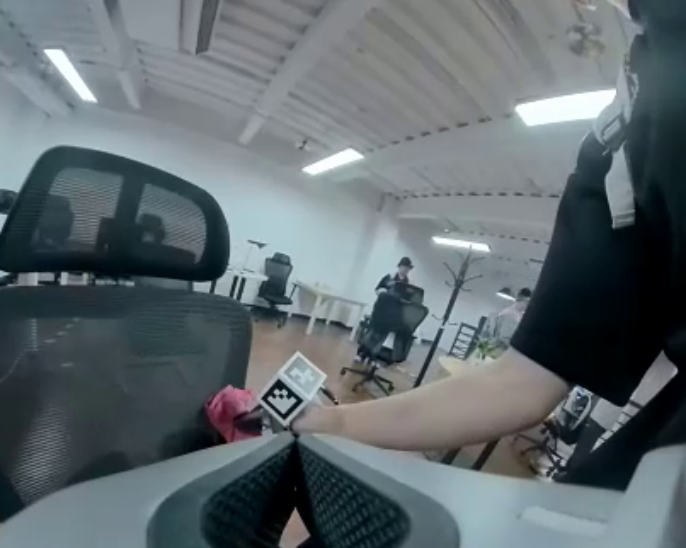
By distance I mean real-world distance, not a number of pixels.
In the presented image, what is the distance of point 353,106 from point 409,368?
3270 millimetres

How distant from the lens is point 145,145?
272.5 centimetres

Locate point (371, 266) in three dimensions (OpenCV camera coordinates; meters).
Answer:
(0.517, -0.140, 4.684)

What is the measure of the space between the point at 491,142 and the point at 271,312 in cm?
352.4

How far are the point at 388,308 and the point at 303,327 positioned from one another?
1951mm

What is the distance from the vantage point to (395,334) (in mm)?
2326

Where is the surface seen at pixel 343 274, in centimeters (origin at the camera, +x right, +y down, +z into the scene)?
(0.4, 1.2, 452.4)

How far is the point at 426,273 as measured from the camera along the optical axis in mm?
5119

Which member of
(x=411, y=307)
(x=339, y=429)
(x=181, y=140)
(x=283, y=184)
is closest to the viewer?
(x=339, y=429)

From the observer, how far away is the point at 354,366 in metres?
2.888

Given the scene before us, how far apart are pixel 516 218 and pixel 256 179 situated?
357.3cm

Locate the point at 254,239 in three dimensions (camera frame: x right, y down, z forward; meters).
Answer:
(-1.304, -0.551, 3.725)

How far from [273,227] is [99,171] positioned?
3.747 meters

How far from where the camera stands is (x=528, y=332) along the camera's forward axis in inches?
10.99

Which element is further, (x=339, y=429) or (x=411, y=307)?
(x=411, y=307)

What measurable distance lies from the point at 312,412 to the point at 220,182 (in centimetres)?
374.3

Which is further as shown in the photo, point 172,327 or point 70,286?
point 172,327

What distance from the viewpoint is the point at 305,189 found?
4004 mm

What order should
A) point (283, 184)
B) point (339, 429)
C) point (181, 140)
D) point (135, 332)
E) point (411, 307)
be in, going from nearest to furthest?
point (135, 332), point (339, 429), point (411, 307), point (181, 140), point (283, 184)

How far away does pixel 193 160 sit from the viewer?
3096 millimetres

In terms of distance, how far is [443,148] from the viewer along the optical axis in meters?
2.597

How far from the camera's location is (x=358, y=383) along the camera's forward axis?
7.998ft

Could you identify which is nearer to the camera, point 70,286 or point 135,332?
point 70,286
